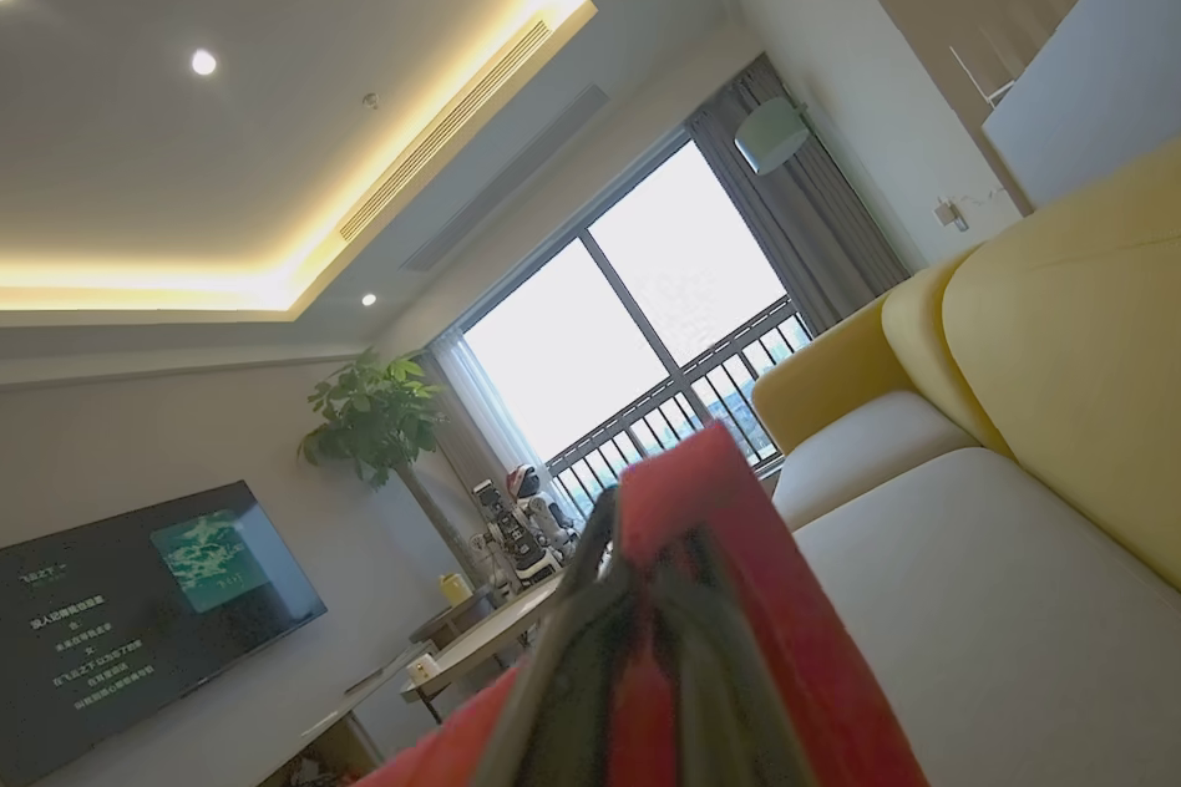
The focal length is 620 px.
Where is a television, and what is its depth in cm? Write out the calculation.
Position in the image: (106, 628)
Edges: (66, 530), (168, 705)
Apparent size = √((168 - 66)² + (705 - 530)²) = 203 px
Physical size ≈ 72.4 cm
Depth = focal length × physical size / apparent size = 620 × 72.4 / 203 = 221.1 cm
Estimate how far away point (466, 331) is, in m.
4.333
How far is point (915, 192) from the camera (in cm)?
216.8
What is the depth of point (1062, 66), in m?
0.938
